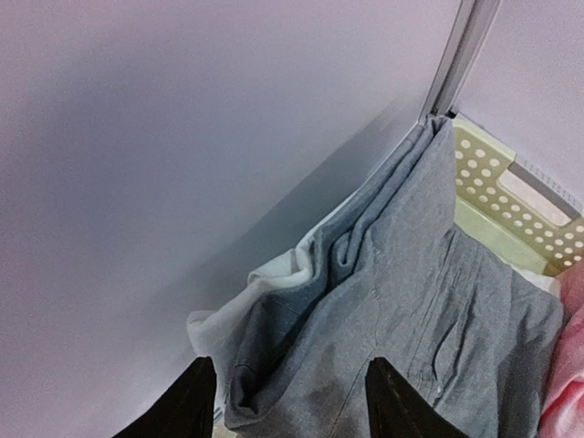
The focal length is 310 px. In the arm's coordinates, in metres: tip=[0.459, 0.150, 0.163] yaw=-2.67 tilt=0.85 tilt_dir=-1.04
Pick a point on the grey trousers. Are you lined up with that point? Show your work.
Grey trousers: pixel (404, 289)
Spot straight below the gripper: (293, 371)
Gap right in the image: about 0.067 m
Gap up in the image: about 0.042 m
Image right, in the arm's axes = (cos(yaw), sin(yaw)) = (cos(-2.67), sin(-2.67)) = (-0.891, -0.454)
Image up, in the arm's axes = (-sin(yaw), cos(yaw)) = (0.454, -0.891)
Move = gap right * image right + gap up * image up = 0.067 * (-0.891, -0.454) + 0.042 * (0.454, -0.891) = (-0.041, -0.068) m
New position = tip + move = (0.459, 0.150) + (-0.041, -0.068) = (0.418, 0.082) m
Length of the move = sqrt((-0.041)^2 + (-0.068)^2) = 0.079 m
Lined up (within 0.02 m)? 0.079 >= 0.02, so no
